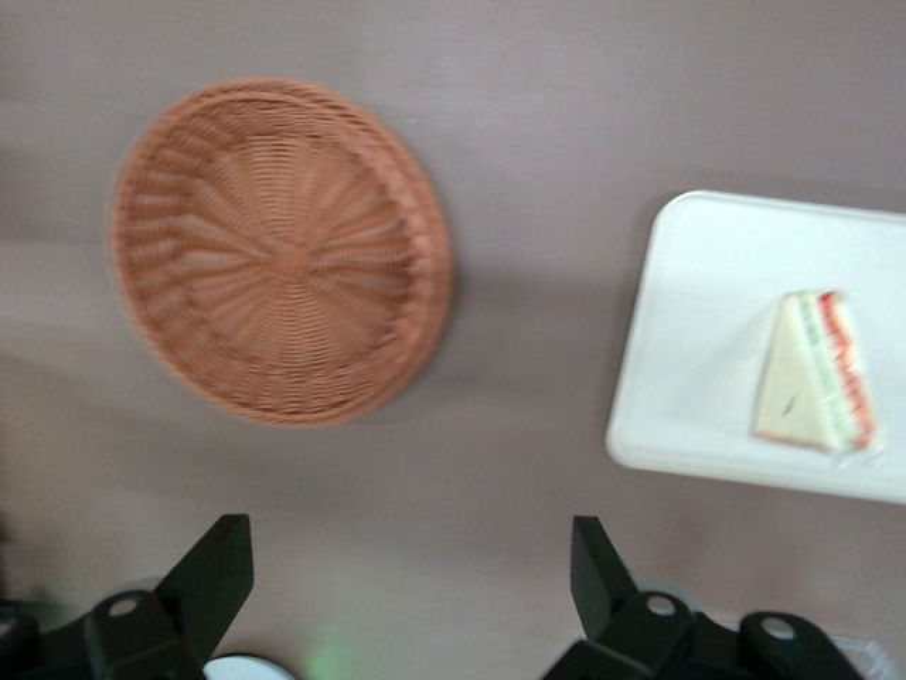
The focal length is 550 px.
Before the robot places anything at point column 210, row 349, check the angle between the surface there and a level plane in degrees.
48
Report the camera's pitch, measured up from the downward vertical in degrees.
18
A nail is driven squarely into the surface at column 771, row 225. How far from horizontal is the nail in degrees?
89
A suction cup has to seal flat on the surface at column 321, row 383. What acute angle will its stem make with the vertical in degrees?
54
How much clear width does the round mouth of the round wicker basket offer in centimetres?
28
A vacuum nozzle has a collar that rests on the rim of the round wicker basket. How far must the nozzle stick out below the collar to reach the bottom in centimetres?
4
